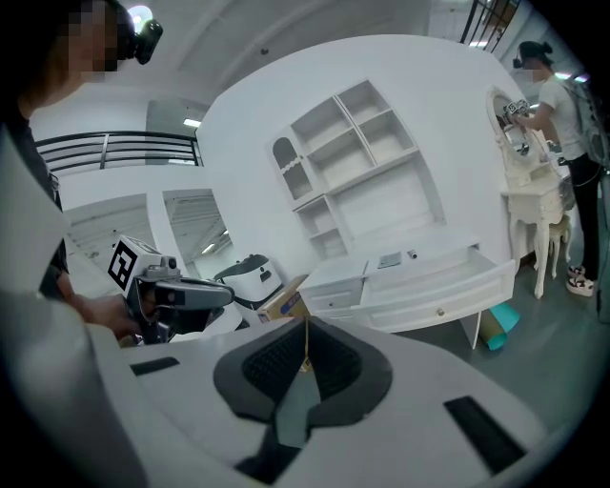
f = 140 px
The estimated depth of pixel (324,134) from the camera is 3.6 ft.
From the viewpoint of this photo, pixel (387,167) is 2.9 ft away.
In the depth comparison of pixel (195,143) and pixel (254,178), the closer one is pixel (254,178).
